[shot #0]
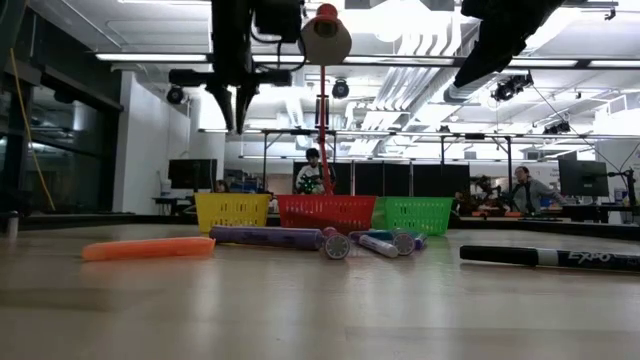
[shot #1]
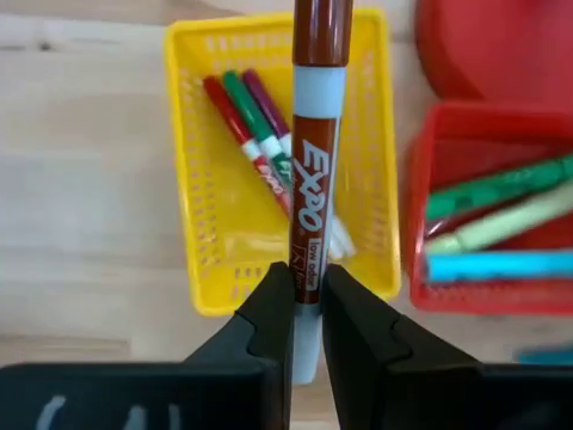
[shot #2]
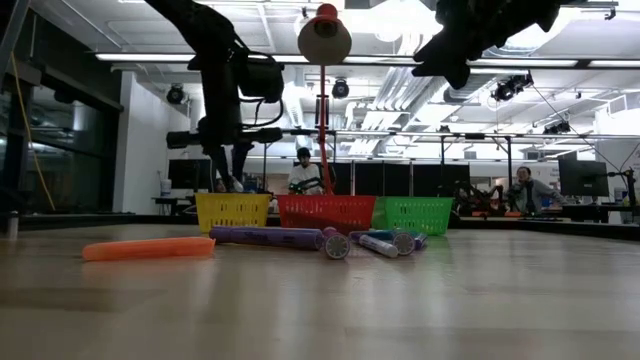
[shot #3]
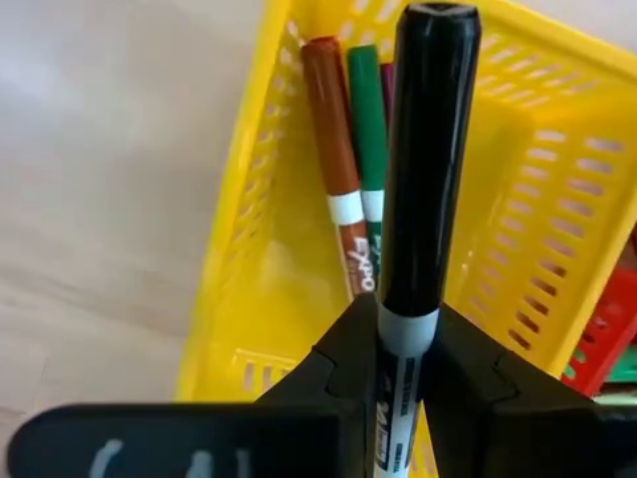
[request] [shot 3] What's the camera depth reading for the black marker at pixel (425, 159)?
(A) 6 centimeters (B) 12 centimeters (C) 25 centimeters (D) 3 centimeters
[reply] A
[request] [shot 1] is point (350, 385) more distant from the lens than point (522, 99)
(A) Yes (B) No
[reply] B
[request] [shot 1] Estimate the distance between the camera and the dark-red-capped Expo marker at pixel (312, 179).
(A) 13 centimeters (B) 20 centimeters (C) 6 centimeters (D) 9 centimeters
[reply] D
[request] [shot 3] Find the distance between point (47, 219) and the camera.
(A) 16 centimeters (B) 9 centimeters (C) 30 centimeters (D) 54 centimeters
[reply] A
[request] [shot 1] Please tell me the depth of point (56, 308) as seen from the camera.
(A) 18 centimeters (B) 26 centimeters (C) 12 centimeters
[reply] B
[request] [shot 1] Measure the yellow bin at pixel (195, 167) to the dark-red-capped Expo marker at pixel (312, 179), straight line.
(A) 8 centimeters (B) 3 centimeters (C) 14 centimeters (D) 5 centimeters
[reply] C
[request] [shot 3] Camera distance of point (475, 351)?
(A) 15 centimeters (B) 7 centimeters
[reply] B
